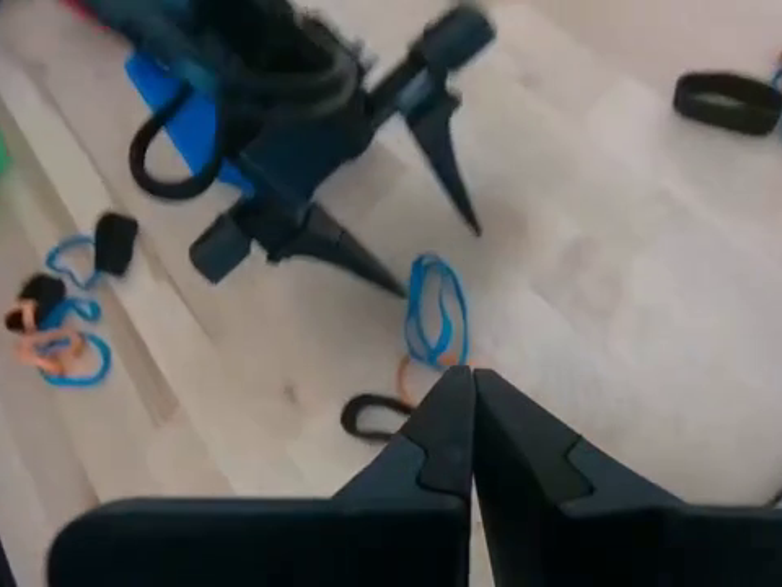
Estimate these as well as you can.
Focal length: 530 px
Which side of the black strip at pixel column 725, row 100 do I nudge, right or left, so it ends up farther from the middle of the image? Left.
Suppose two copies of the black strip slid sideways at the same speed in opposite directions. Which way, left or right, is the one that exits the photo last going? Left.
